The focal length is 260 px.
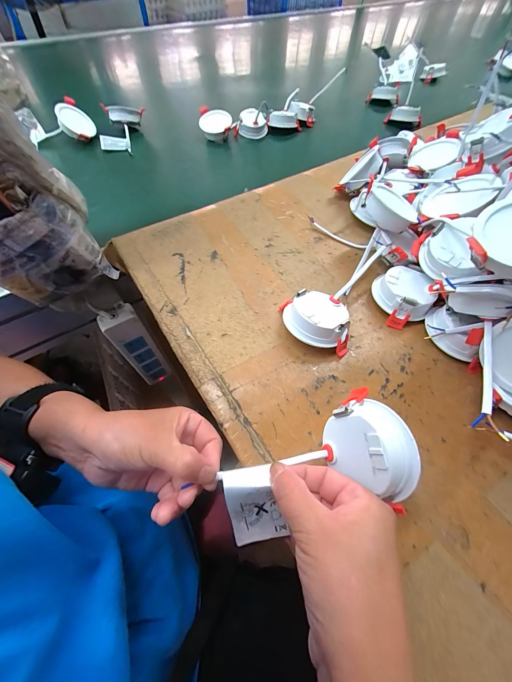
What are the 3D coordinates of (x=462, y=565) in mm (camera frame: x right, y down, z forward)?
(155, 168, 194)

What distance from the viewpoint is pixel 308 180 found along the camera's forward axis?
0.460 m

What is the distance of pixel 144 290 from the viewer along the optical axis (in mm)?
323

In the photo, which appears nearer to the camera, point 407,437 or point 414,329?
point 407,437

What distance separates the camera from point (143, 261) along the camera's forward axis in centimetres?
34.6

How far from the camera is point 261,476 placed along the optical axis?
0.191m

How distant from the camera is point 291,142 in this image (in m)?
0.624

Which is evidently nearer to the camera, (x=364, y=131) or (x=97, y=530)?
(x=97, y=530)

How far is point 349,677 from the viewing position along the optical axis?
10.4cm

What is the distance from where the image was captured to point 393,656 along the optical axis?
0.106 metres

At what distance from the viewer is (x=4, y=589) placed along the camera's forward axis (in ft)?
0.494

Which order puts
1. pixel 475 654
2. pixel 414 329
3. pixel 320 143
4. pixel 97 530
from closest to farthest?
1. pixel 475 654
2. pixel 97 530
3. pixel 414 329
4. pixel 320 143

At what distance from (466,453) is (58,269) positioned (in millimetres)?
463

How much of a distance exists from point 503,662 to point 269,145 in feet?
2.692

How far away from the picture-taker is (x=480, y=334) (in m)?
0.243

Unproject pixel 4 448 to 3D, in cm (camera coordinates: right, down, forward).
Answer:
(-21.6, 9.2, 22.3)

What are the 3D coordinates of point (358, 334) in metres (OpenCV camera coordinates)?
(0.118, -0.007, 0.298)

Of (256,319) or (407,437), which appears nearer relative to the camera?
(407,437)

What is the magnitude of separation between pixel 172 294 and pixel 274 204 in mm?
229

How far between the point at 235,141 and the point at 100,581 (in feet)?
2.579

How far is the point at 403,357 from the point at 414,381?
0.088 feet

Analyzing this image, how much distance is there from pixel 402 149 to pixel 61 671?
656 millimetres

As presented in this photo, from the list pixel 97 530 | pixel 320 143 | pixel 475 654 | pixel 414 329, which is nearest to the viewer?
pixel 475 654
